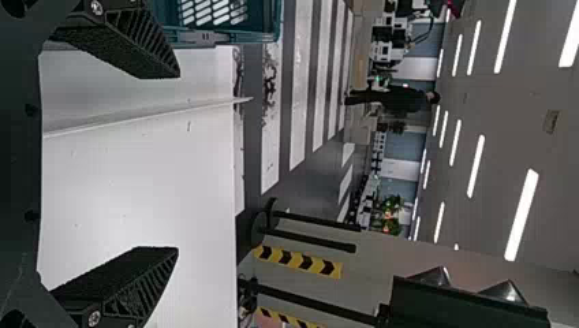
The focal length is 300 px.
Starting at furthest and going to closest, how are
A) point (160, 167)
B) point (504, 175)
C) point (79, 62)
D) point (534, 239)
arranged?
point (504, 175), point (534, 239), point (160, 167), point (79, 62)

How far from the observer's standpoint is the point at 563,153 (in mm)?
2939

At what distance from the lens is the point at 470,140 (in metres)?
6.438

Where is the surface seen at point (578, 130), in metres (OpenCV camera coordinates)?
(2.716, -0.303, 2.766)

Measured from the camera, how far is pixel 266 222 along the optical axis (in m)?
2.840

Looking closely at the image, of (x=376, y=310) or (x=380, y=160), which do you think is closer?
(x=376, y=310)

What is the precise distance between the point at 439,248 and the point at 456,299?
4.735 feet

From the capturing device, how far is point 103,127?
34.1 cm

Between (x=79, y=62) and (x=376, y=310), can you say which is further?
(x=376, y=310)

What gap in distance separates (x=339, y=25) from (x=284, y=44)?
2.363 metres

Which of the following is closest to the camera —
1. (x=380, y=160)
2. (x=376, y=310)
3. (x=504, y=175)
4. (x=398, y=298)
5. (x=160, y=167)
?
(x=160, y=167)

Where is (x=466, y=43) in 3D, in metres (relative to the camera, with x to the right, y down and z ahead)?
(4.983, -3.377, 8.281)

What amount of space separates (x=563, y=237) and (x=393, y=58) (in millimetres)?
7362

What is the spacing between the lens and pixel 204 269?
0.576 meters

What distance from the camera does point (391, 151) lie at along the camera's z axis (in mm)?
13747

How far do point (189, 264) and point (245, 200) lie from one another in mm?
1892

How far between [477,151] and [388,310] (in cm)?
529.5

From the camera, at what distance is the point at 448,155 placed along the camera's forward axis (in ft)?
28.148

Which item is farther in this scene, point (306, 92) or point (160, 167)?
point (306, 92)

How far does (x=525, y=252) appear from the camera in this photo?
11.095ft

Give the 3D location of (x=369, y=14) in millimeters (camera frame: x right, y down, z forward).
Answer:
(1627, -3029, 6010)

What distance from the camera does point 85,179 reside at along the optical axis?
0.327m

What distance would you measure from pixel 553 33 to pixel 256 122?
12.498 ft
